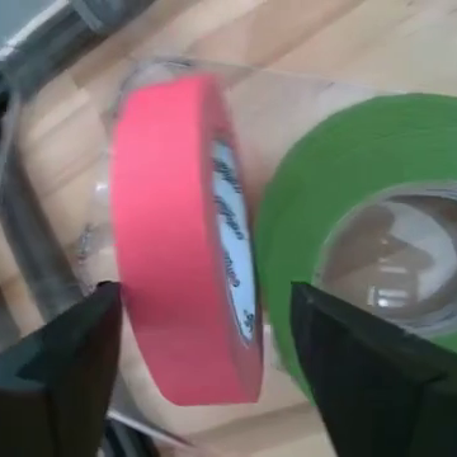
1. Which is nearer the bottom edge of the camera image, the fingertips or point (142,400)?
point (142,400)
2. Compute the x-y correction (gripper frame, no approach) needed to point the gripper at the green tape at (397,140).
0.074 metres right; 0.036 metres up
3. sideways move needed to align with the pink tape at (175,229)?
0.009 metres left
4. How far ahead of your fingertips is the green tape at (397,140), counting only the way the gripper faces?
0.058 metres
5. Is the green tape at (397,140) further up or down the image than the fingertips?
up
